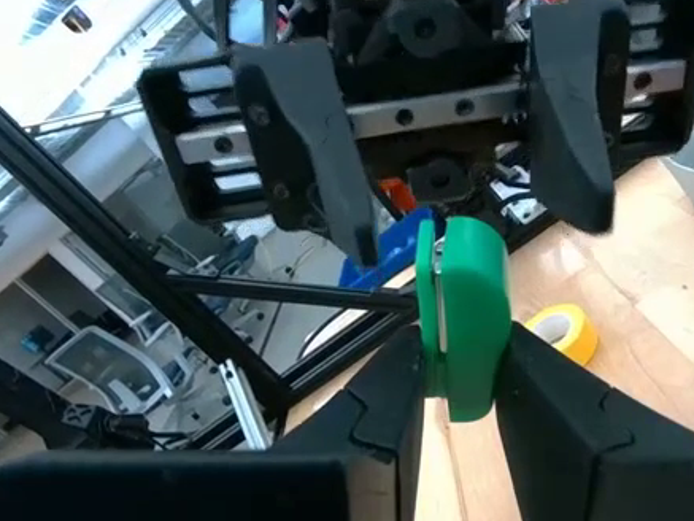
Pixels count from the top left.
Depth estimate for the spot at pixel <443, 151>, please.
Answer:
That's 0.179m.
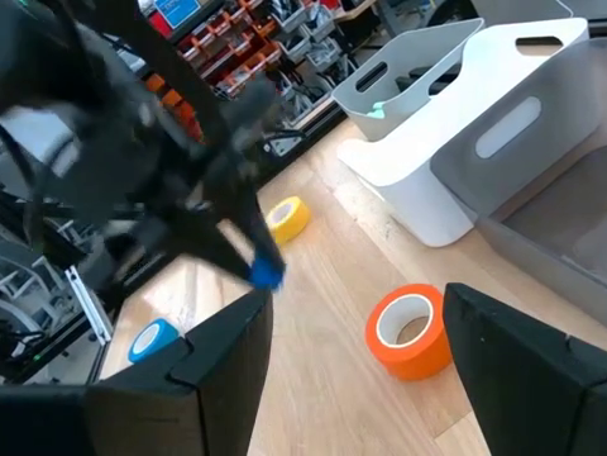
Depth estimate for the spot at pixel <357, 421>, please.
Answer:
That's 0.270m.
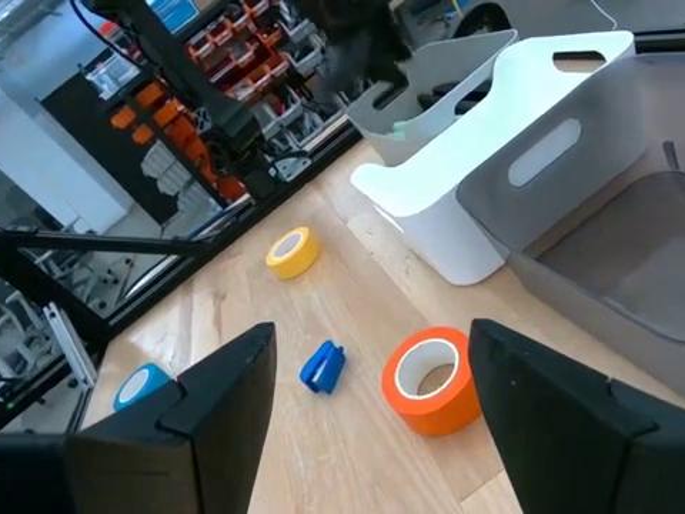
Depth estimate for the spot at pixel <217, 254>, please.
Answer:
That's 0.737m.
